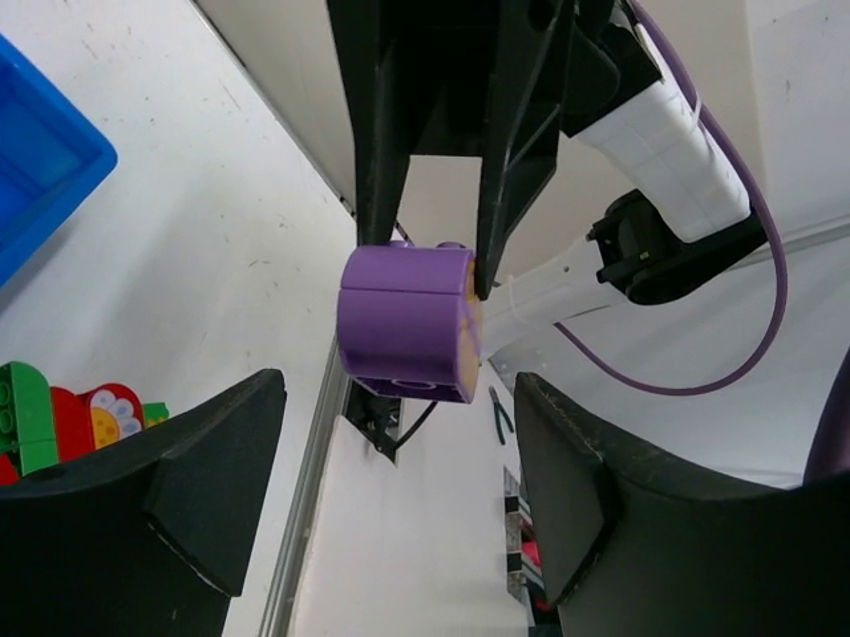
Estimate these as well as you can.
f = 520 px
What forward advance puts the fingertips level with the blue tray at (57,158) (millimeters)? 206 mm
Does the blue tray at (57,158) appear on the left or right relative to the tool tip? left
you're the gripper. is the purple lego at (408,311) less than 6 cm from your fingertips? yes
